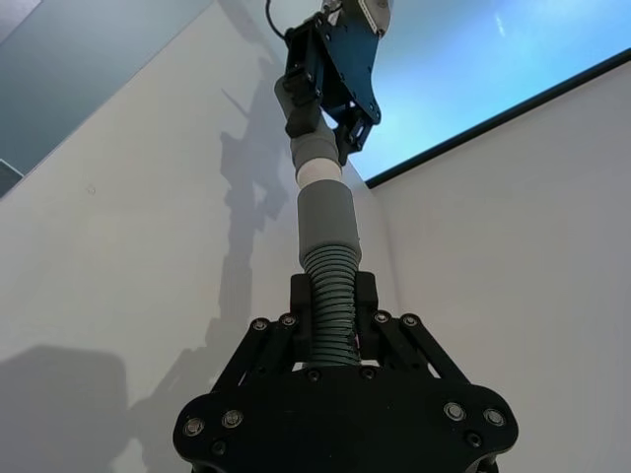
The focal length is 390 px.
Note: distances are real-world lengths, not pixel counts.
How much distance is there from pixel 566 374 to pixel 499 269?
0.24m

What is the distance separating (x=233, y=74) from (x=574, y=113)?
0.85m

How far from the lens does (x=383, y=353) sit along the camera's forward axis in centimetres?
14.9

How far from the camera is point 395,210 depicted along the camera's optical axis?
1118 mm

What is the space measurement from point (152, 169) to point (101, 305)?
0.12 metres

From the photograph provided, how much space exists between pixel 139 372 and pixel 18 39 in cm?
102.3

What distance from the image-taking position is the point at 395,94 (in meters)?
1.09

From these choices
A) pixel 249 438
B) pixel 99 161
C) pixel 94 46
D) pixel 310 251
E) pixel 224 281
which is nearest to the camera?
pixel 249 438

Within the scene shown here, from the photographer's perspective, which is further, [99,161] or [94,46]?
[94,46]

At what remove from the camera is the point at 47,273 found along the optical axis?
189 millimetres

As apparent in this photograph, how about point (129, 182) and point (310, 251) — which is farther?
point (129, 182)

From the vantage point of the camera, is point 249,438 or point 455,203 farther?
point 455,203

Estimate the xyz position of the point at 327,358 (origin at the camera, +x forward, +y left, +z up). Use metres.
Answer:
(0.149, -0.004, -0.047)

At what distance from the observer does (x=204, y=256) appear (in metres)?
0.32

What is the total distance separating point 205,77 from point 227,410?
0.40 m

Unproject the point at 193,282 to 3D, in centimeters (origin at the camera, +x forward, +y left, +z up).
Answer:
(29.5, 9.4, -3.5)

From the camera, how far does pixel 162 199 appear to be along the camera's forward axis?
28.9 centimetres

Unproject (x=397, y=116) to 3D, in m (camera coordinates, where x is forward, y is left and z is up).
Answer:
(1.140, -0.237, 0.352)

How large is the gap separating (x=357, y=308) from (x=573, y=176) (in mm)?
881

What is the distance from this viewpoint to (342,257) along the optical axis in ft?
0.57

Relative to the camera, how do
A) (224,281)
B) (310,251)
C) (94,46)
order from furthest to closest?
(94,46)
(224,281)
(310,251)

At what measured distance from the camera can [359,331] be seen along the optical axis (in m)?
0.15

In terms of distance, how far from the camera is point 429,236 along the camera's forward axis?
990 millimetres
